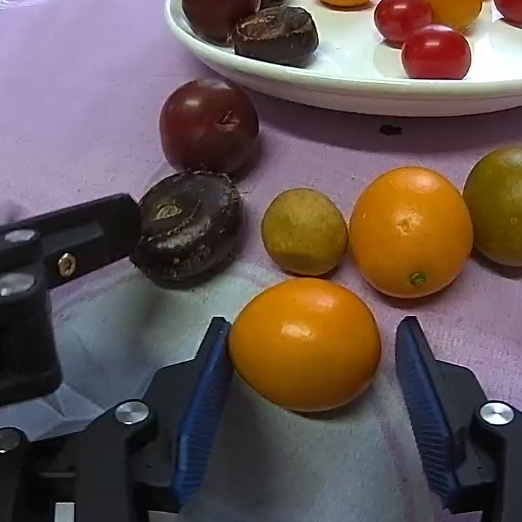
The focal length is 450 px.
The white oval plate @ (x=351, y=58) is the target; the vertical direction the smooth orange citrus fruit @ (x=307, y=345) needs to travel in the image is up.
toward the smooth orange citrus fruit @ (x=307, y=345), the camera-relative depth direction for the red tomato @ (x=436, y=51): closer
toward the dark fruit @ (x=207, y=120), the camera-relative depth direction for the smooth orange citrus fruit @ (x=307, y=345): farther
